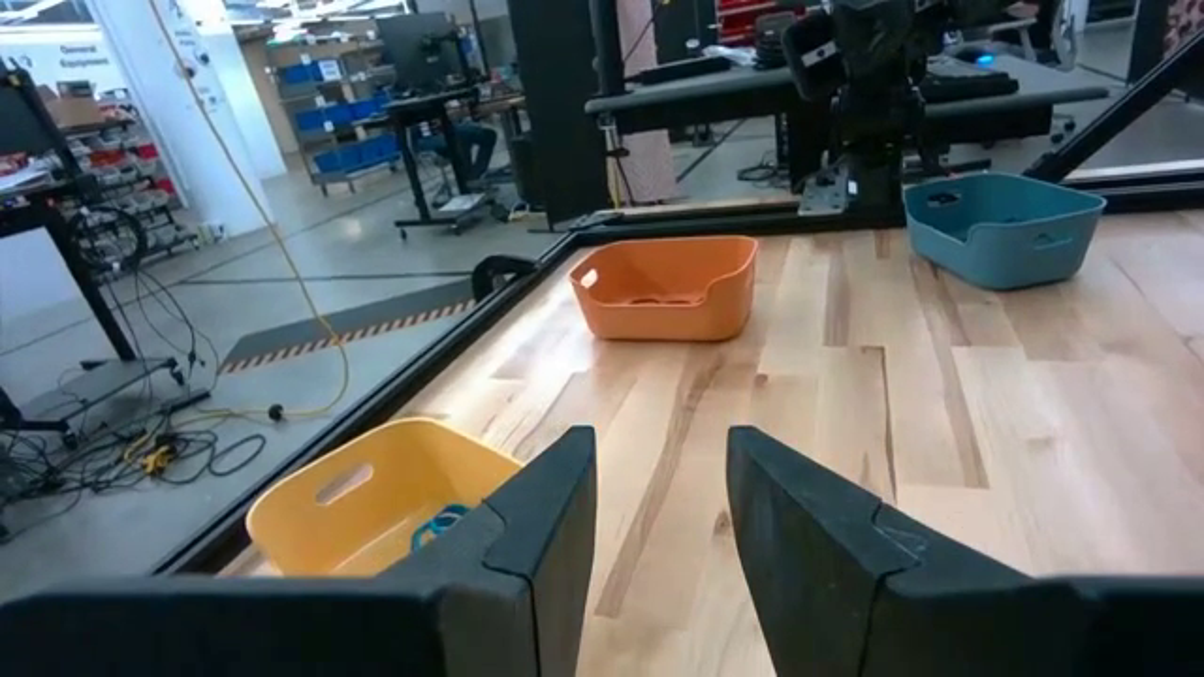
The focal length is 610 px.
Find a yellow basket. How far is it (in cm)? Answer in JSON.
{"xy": [335, 519], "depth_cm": 33.0}
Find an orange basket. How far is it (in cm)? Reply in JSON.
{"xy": [663, 290], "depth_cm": 58.8}
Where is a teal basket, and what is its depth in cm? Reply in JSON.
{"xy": [1001, 256], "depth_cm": 47.4}
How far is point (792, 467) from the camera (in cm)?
8.6
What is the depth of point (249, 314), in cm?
375.7
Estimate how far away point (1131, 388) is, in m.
0.354
